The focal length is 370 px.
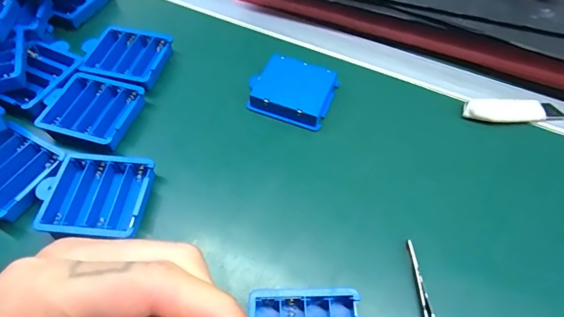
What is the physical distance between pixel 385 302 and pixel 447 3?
274 millimetres

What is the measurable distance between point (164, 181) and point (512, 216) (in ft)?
0.90

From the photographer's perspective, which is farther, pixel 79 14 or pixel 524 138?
pixel 79 14

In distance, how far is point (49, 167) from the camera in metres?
0.28

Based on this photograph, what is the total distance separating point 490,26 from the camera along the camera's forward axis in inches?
13.41

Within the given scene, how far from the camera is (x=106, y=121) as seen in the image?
317mm

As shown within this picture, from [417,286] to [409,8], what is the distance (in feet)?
0.83

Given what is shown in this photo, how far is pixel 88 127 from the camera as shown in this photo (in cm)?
31.0

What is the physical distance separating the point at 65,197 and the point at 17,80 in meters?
0.12

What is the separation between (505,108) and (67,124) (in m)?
0.37

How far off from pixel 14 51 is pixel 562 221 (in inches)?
18.35

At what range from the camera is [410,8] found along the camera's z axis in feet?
1.17

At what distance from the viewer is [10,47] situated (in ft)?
1.07

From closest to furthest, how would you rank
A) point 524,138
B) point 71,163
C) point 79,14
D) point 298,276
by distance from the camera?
point 298,276 → point 71,163 → point 524,138 → point 79,14

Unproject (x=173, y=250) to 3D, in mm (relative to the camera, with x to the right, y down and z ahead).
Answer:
(-41, 35, 142)

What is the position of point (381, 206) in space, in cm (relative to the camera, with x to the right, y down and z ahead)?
(7.6, 3.6, 28.4)

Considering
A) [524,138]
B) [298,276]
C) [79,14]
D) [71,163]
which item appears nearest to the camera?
[298,276]

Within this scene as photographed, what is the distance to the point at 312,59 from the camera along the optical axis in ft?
1.17

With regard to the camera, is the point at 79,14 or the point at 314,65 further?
the point at 79,14

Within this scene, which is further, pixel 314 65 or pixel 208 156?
pixel 314 65

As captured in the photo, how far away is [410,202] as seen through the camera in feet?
0.94

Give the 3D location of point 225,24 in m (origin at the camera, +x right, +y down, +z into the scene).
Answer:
(-0.061, -0.144, 0.403)

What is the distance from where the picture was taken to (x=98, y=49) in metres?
0.35
